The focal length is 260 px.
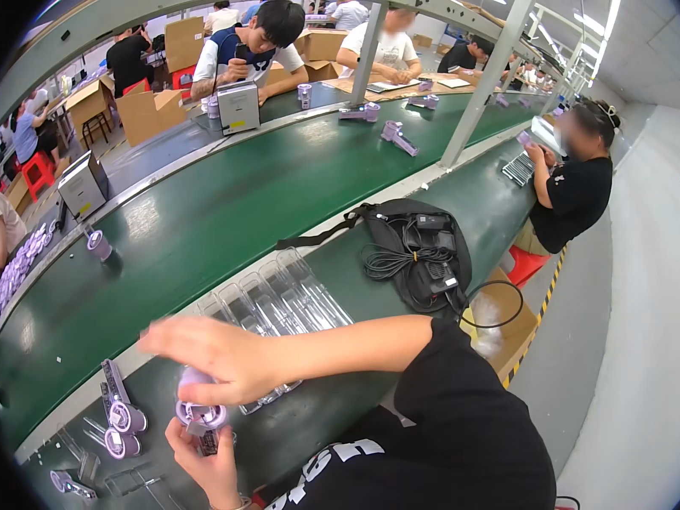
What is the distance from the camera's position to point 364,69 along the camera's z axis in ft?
2.57

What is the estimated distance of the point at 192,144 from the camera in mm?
702

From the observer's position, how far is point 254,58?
2.861 feet

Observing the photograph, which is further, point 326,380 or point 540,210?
point 540,210

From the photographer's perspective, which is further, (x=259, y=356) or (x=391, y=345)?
(x=391, y=345)

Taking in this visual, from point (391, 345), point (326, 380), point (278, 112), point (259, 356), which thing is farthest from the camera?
point (278, 112)

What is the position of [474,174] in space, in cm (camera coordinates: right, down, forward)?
(47.7, -29.1, 81.3)

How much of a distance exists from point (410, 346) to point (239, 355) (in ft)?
0.61

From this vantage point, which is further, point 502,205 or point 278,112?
point 278,112

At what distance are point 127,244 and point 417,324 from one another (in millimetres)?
667

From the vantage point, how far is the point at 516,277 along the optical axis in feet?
3.83

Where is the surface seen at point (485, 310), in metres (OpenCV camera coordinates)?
(0.720, 0.280, 1.130)

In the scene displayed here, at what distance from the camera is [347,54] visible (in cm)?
108.4

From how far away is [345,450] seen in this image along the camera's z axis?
24.1cm

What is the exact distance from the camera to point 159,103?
1.50 meters

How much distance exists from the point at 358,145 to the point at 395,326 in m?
0.68

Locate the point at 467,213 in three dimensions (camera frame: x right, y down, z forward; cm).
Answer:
(36.2, -12.0, 67.2)

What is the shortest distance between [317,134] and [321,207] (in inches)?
13.43

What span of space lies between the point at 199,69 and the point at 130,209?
0.65 meters

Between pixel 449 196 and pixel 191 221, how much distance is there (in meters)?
0.69

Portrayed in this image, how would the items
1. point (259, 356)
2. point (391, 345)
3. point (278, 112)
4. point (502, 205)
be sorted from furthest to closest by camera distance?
point (278, 112)
point (502, 205)
point (391, 345)
point (259, 356)

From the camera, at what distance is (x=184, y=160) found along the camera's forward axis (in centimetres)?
63.6

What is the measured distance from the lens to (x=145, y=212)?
1.743 feet
